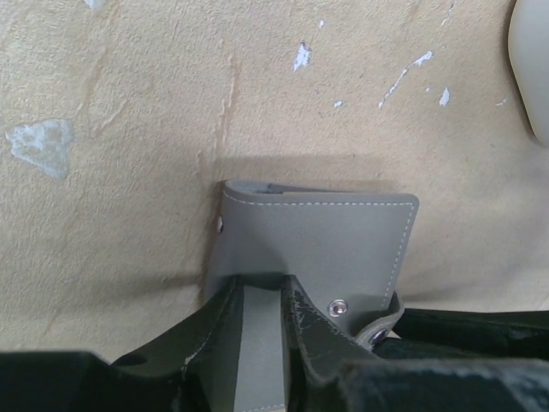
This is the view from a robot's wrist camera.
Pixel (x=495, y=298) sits 0.248 m from the camera.
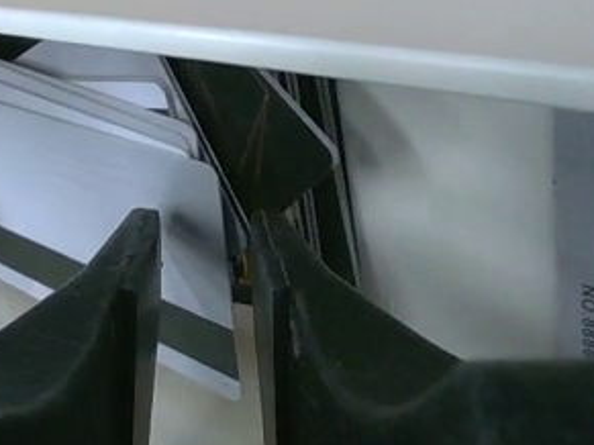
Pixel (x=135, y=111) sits 0.145 m from the camera.
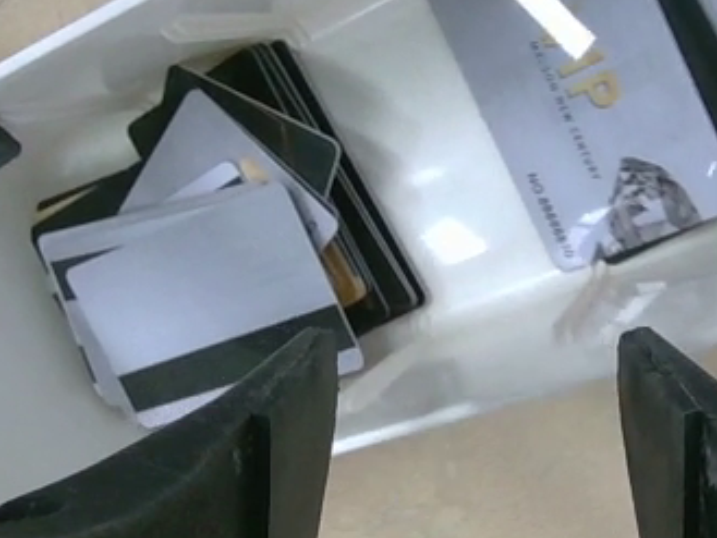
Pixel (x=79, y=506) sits 0.078 m from the camera.
